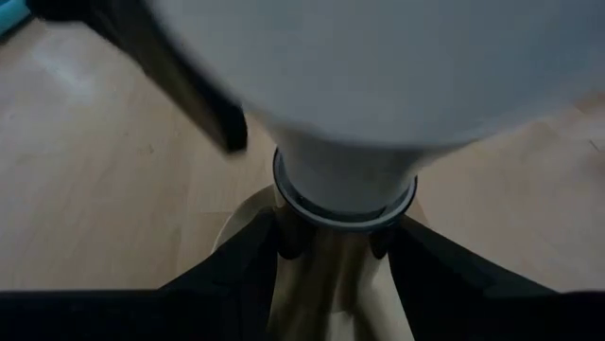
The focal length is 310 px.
Q1. 40 centimeters: is pixel x=107, y=132 farther than that from the camera? (Y/N)
A1. N

Q2. 10 centimeters: is pixel x=424, y=128 farther than that from the camera? (Y/N)
A2. N

Q3. 40 centimeters: is pixel x=591, y=188 farther than that from the camera? (Y/N)
A3. N

Q4. 10 centimeters: is pixel x=163, y=74 farther than that from the camera? (Y/N)
A4. N

Q5. 16 centimeters: is pixel x=187, y=274 farther than that from the camera? (Y/N)
A5. N

Q6. 6 centimeters: is pixel x=95, y=279 farther than that from the camera? (Y/N)
A6. Y

